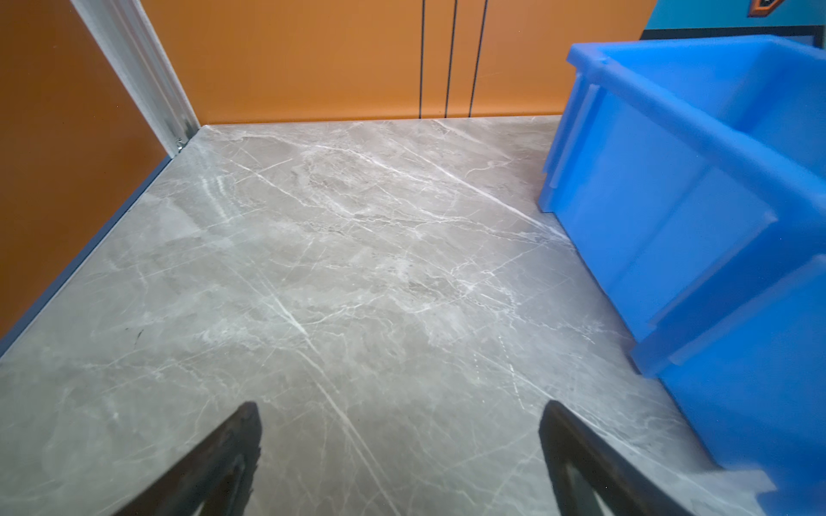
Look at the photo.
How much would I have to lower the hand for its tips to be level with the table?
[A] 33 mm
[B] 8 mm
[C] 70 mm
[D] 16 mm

[C]

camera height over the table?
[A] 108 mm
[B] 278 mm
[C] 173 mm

[C]

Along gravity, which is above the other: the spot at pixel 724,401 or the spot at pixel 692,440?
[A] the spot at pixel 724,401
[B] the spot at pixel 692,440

[A]

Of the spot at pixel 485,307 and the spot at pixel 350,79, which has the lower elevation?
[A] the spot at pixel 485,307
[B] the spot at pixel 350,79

[A]

